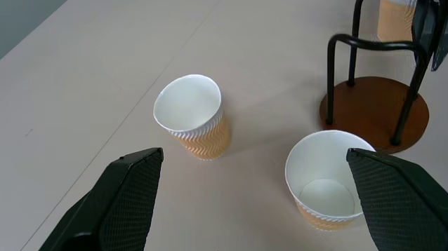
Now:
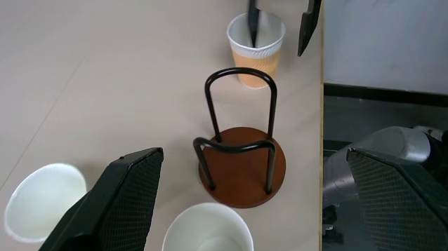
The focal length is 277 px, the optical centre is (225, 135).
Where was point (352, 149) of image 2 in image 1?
on the gripper
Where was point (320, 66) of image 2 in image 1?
out of view
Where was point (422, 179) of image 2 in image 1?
on the gripper
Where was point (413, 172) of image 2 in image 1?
on the gripper
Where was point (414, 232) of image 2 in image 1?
on the gripper
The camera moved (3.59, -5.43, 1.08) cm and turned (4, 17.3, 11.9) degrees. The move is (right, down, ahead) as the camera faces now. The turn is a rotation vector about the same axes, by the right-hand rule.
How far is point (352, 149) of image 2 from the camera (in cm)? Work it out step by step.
In image 1: it moves with the camera, so can't triangulate
Depth ≈ 10.2 cm
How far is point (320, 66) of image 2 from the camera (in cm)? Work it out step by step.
In image 1: out of view, so can't triangulate
Depth ≈ 41.5 cm
